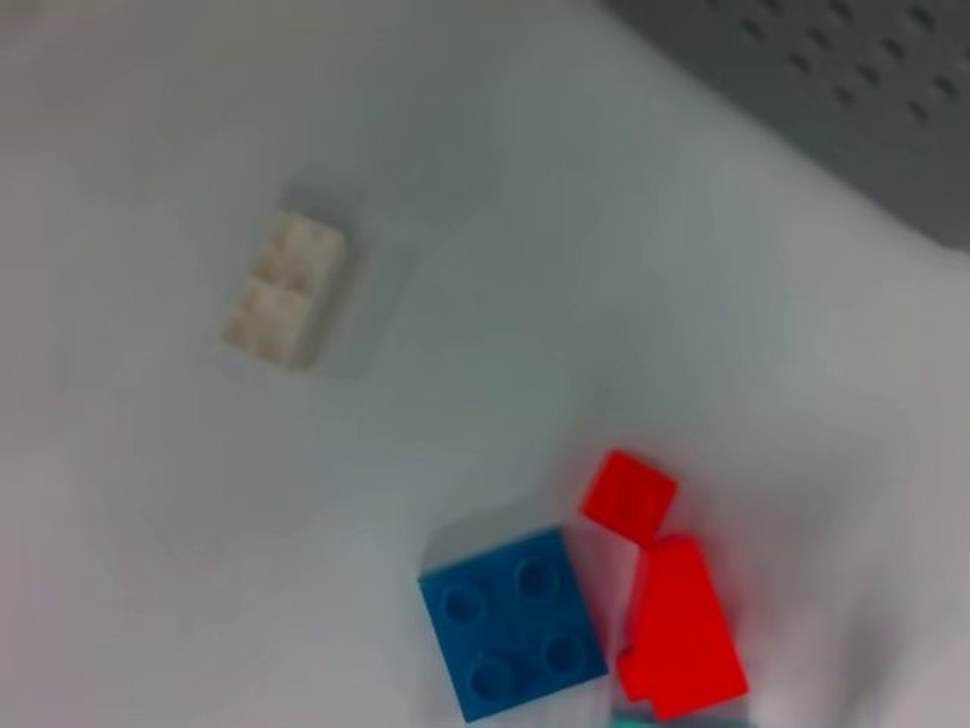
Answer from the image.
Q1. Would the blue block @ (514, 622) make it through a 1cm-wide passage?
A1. No.

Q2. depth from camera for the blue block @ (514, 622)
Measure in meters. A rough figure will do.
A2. The depth is 0.18m.

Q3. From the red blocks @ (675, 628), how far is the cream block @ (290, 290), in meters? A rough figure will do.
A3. Around 0.10m.

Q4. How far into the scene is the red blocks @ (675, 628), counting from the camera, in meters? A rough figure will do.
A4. Depth: 0.18m.

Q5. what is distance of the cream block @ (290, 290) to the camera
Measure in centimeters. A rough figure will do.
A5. Looks like 19cm.

